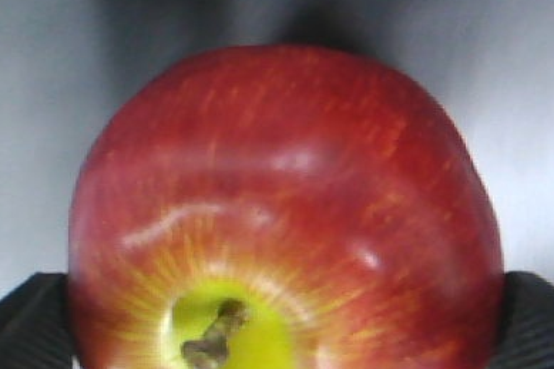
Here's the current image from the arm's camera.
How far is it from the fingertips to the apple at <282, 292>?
That's about 2.1 cm.
